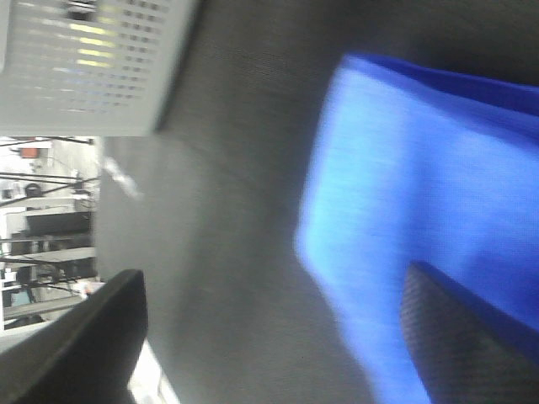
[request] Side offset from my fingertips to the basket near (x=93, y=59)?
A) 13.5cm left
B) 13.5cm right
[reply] A
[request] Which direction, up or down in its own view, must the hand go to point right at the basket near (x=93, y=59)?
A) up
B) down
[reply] A
